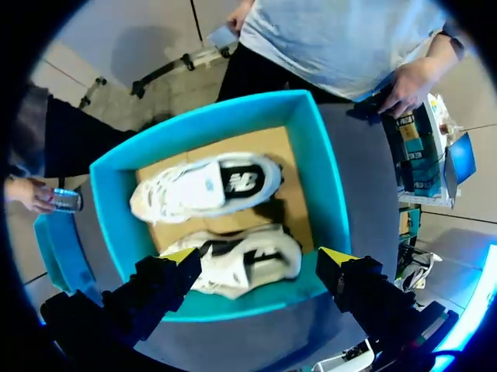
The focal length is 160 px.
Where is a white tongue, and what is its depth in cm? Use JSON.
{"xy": [199, 190], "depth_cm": 21.3}
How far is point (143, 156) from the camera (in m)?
0.239
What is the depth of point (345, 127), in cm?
34.2
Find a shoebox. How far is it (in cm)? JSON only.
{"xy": [203, 127], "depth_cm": 22.6}
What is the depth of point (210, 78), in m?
1.053
